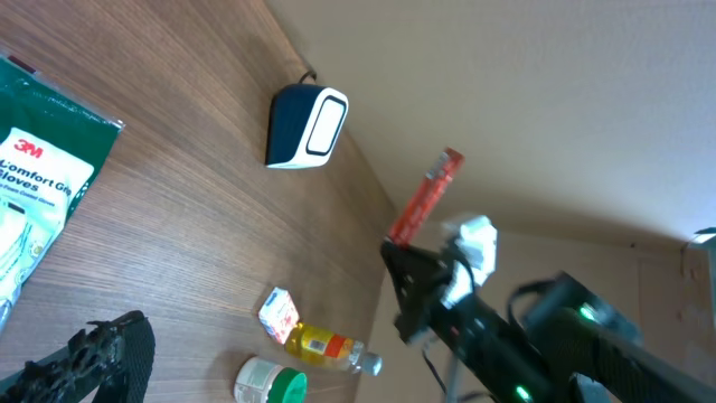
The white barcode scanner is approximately 10.2 centimetres in width.
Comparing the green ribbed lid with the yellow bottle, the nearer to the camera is the green ribbed lid.
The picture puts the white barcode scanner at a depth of 46.3 centimetres.
